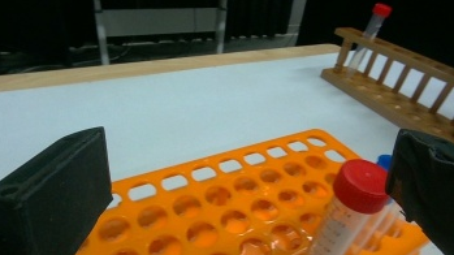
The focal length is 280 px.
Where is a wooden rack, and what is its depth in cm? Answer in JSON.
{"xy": [396, 106], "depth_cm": 40.4}
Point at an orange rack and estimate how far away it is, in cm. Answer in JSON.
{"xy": [210, 220], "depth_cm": 17.3}
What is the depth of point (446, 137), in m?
0.35
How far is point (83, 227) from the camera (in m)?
0.07
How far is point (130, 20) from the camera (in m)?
1.66
